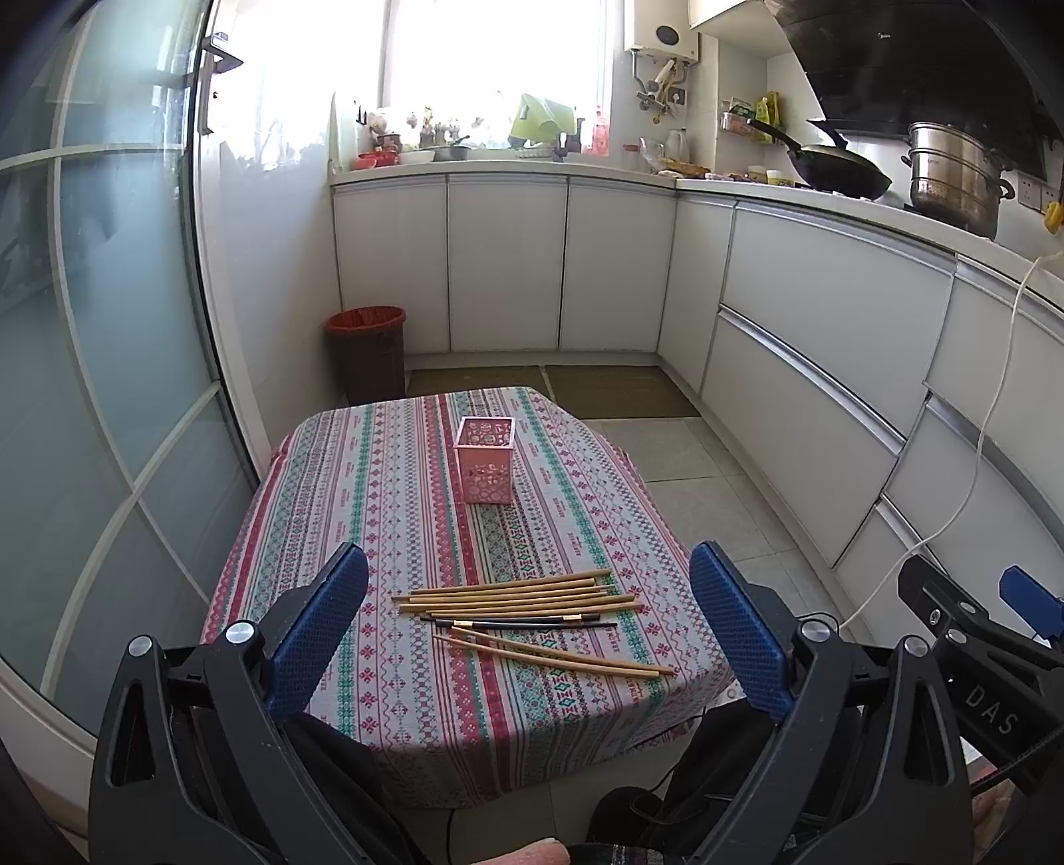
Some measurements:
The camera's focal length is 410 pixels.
If the robot was trying to centre the red-rimmed bin near (364, 337), did its aim overshoot to the left? no
To slide the red-rimmed bin near (364, 337) away from the centre of the photo, which side of it should I push, left or right? right
